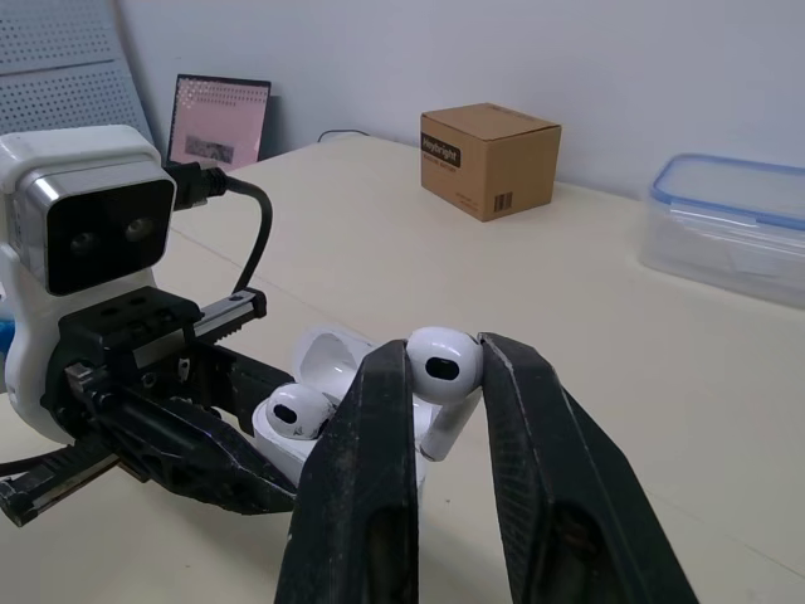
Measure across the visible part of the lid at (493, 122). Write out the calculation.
Actual size ≈ 12.6 cm
Opposite edges: (437, 122), (547, 122)
Apparent size = 547 - 437 = 110 px
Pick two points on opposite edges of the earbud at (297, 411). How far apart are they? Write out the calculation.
Actual size ≈ 1.6 cm
Opposite edges: (282, 435), (313, 387)
Apparent size = √((313 - 282)² + (435 - 387)²) = 57 px
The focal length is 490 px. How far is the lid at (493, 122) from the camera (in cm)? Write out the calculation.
Distance from the camera = focal length × actual size / apparent size = 490 × 12.6 / 110 = 56.1 cm
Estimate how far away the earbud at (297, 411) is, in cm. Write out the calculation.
Distance from the camera = focal length × actual size / apparent size = 490 × 1.6 / 57 = 13.8 cm
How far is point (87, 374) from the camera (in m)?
0.153
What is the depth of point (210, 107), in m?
1.019
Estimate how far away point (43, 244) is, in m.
0.139
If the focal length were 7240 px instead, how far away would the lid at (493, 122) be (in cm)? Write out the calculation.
Distance from the camera = focal length × actual size / apparent size = 7240 × 12.6 / 110 = 829.3 cm
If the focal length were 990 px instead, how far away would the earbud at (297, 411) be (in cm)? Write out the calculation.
Distance from the camera = focal length × actual size / apparent size = 990 × 1.6 / 57 = 27.8 cm
